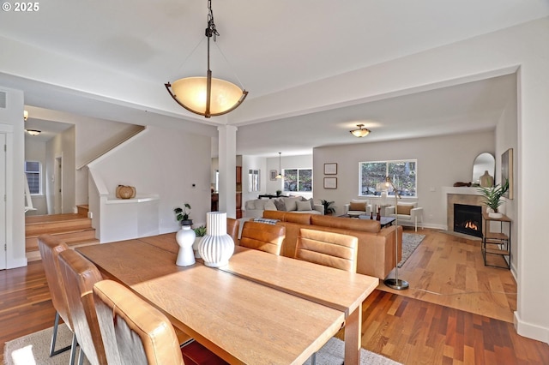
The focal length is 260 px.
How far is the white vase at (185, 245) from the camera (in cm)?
180.1
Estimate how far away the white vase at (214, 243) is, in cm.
174.4
